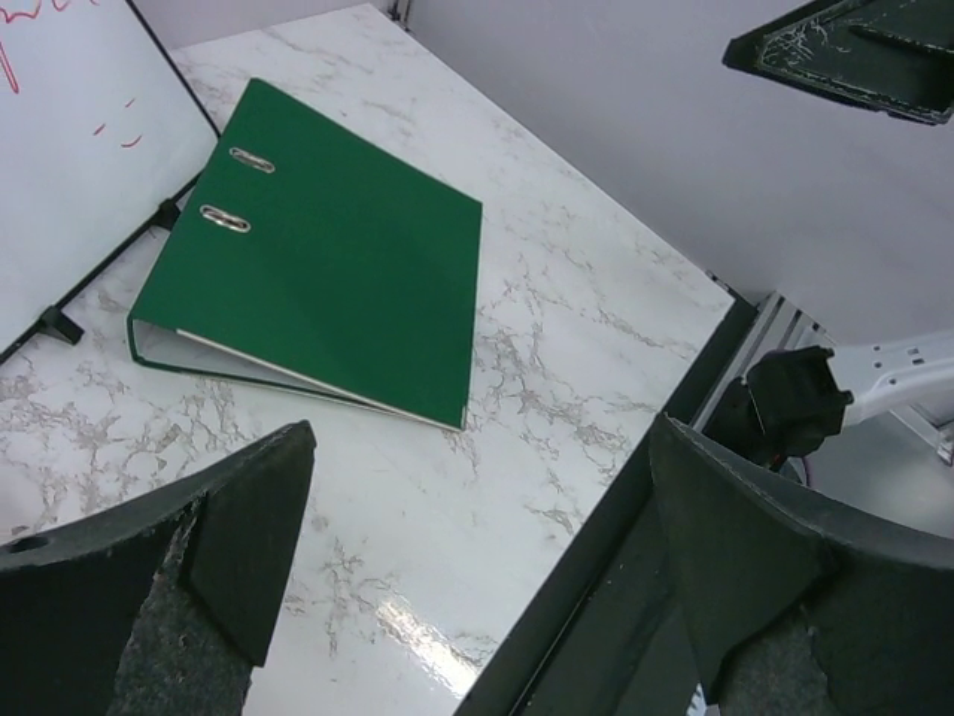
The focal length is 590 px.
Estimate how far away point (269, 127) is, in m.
0.57
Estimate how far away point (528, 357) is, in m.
0.62
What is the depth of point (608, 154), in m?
0.87
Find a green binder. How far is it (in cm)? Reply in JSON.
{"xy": [316, 269], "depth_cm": 52.7}
